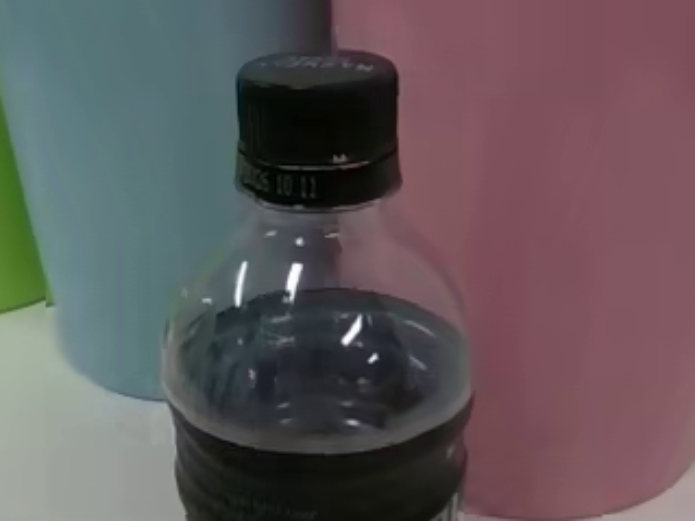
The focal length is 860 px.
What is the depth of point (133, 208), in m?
0.338
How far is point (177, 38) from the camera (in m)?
0.300
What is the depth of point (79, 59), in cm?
30.9
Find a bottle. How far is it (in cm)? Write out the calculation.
Position in the image: (321, 402)
Edge pixels: (175, 421), (465, 421)
Size in pixels = 465 - 175 = 290 px
Physical size: about 6.0 cm
Distance from the camera = focal length * physical size / size in pixels = 860 * 6.0 / 290 = 17.8 cm
